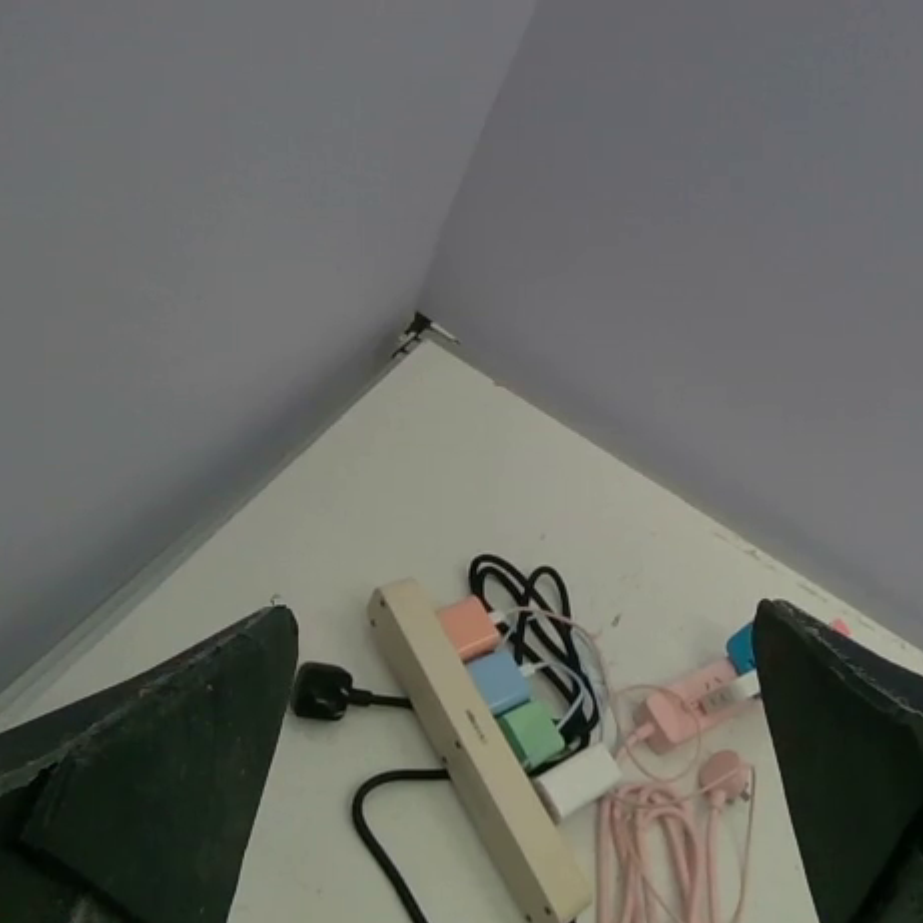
Operator: On which side of the gripper does the orange plug appear in the picture, right or left?
Robot: left
Operator: So in this frame, is the cream power strip off to the right or the left of the gripper?
Robot: left
Operator: In this photo, which way must the orange plug travel vertically to reach the cream power strip: up or down?
Robot: down
